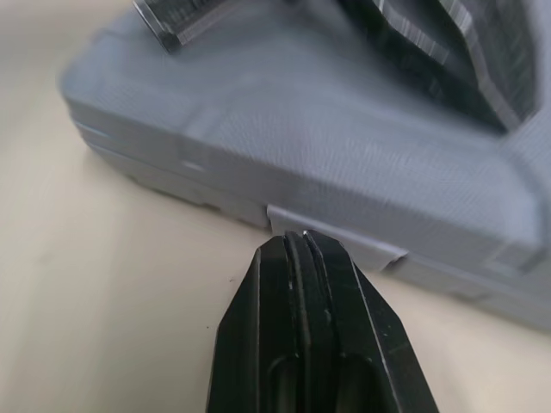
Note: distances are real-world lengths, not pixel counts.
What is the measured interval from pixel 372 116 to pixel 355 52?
2.4 centimetres

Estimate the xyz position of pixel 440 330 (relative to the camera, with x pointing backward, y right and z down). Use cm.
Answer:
(-9.7, 4.8, 3.7)

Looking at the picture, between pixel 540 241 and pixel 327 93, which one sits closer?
pixel 540 241

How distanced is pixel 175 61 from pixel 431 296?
0.341ft

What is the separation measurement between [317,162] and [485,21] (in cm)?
4.4

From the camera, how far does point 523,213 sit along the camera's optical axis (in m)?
0.07

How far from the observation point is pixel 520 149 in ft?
0.27

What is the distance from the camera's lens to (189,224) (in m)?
0.12

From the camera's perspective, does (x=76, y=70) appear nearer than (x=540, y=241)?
No

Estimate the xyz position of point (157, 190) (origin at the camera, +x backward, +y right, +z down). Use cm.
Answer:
(-12.9, -4.4, -0.5)

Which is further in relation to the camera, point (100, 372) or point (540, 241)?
point (100, 372)

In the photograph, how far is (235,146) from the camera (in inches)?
3.35

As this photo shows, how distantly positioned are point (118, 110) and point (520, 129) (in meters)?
0.10

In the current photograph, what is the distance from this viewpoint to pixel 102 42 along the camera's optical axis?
0.325ft

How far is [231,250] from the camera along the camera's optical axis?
0.11 metres

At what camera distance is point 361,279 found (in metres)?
0.07

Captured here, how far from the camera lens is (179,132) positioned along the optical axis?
89 mm

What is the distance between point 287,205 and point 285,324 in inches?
1.56

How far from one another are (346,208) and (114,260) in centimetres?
8.1

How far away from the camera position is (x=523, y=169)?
7.9cm

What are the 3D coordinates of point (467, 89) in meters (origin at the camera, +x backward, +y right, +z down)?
(-0.081, 0.047, -0.028)
